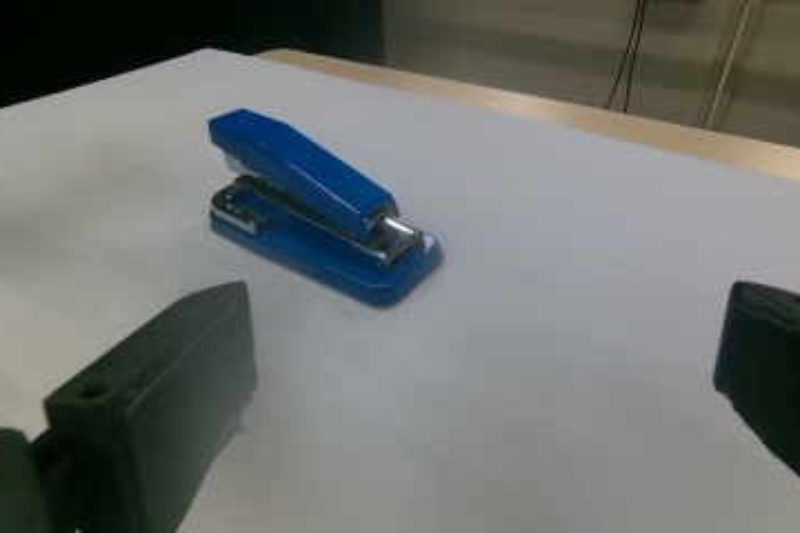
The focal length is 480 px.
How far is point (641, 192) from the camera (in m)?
0.28
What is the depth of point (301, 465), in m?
0.16
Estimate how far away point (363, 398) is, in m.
0.18
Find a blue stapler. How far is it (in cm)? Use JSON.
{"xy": [301, 209], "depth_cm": 23.9}
